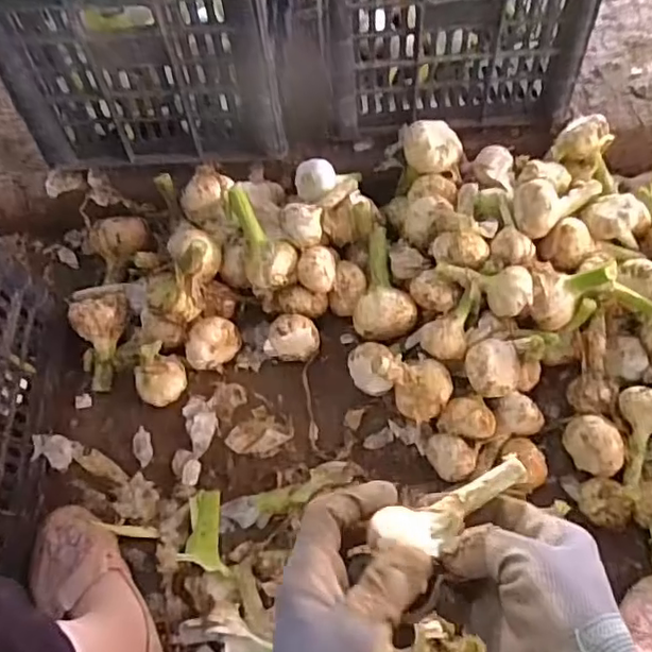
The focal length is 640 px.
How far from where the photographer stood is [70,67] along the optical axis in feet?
2.220

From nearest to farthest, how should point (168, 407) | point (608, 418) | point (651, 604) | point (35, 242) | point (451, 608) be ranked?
point (451, 608), point (651, 604), point (608, 418), point (168, 407), point (35, 242)

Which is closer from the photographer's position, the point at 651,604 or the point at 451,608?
the point at 451,608

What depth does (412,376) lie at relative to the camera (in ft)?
2.098

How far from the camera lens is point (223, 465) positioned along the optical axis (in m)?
0.690

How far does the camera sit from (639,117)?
77.7cm

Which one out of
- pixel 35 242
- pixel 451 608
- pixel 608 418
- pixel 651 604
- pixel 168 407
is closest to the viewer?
pixel 451 608

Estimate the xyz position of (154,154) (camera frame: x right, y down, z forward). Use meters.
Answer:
(-0.206, -0.206, 0.766)

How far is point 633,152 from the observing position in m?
0.801

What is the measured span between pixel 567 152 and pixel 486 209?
13.7cm

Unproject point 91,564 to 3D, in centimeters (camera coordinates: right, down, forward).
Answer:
(-22.9, 23.3, 62.3)

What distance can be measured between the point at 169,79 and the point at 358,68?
0.205 meters

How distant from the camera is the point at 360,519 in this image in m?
0.357

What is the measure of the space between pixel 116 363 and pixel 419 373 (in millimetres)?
346

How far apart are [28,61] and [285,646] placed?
639 mm

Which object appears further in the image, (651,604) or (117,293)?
(117,293)

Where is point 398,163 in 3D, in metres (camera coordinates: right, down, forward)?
(0.089, -0.200, 0.781)

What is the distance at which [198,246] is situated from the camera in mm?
652

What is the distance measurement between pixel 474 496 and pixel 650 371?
0.397 m

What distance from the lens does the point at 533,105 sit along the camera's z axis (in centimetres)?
76.0

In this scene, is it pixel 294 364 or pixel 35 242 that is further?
pixel 35 242

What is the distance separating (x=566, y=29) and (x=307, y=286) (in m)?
0.384

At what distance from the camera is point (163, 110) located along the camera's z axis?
2.365ft
